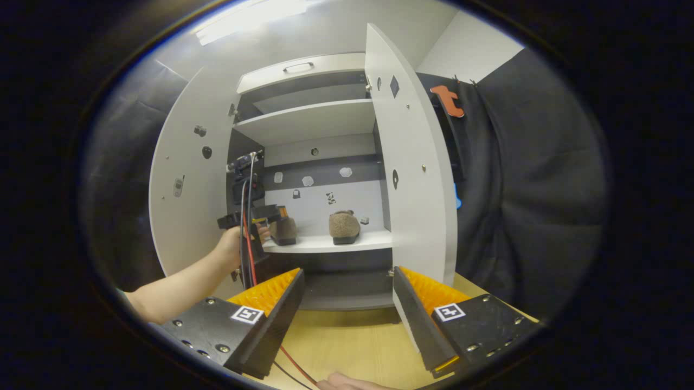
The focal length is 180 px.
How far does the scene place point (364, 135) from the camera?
69.7cm

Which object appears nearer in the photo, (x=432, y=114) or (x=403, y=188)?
(x=432, y=114)

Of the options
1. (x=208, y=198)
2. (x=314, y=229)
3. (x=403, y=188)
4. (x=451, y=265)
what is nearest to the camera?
(x=451, y=265)

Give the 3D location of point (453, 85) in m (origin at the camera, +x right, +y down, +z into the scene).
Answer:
(0.691, -0.846, 0.740)

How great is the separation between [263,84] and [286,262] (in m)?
0.82

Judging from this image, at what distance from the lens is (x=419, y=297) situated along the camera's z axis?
8.9cm

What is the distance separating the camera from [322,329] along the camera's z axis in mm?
390

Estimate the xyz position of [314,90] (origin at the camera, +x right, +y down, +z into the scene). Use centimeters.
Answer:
(-13.3, -48.6, 54.6)

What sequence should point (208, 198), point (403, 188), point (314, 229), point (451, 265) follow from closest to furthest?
1. point (451, 265)
2. point (403, 188)
3. point (208, 198)
4. point (314, 229)

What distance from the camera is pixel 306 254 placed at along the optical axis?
664mm

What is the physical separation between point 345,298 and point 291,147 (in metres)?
0.70

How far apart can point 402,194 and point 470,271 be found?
919 millimetres

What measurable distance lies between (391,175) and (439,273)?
0.849 ft

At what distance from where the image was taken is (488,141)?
2.345ft

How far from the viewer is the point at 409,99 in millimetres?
179

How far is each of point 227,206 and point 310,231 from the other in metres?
0.35

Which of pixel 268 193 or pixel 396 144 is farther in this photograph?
pixel 268 193

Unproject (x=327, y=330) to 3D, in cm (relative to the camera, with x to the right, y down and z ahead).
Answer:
(-6.3, 45.7, 38.7)

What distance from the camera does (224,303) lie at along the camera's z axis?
6.3 cm

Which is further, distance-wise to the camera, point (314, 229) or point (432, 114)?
point (314, 229)

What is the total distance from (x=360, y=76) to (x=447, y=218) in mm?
625

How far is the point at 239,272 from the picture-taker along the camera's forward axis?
16.37 inches

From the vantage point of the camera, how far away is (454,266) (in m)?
0.14
